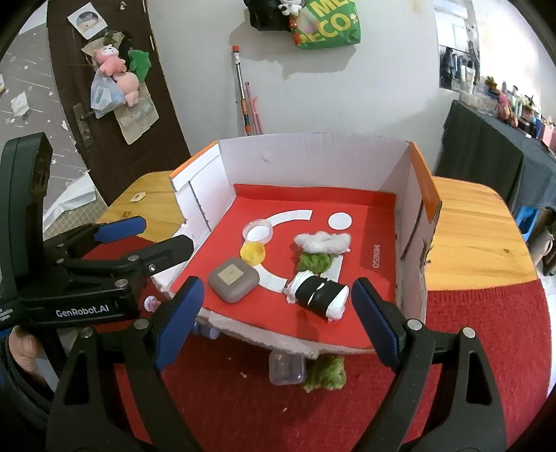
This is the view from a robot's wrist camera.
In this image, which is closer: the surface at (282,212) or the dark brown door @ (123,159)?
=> the surface at (282,212)
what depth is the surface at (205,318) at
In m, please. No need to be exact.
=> about 0.17 meters
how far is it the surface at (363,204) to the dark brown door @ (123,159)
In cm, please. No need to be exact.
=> about 133 centimeters
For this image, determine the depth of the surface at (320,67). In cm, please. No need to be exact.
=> about 92 centimeters
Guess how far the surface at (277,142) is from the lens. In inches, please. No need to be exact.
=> about 11 inches
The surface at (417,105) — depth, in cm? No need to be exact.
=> about 87 centimeters
